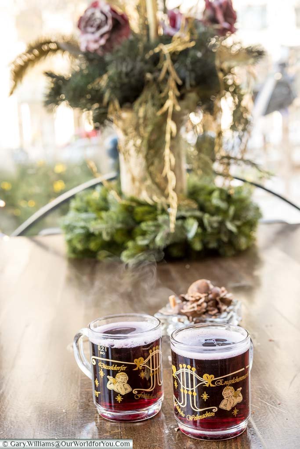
How wide should I open the fingers to get around the gold fern frond located at <40, 55>? Use meters. Digits only.
0.038
The glass mug handle located at <81, 352> or the gold fern frond located at <40, 55>: which one is farther away from the camera?
gold fern frond
How wide must the gripper open to fit around the glass mug located at <211, 380>? Use meters. Digits only.
0.066
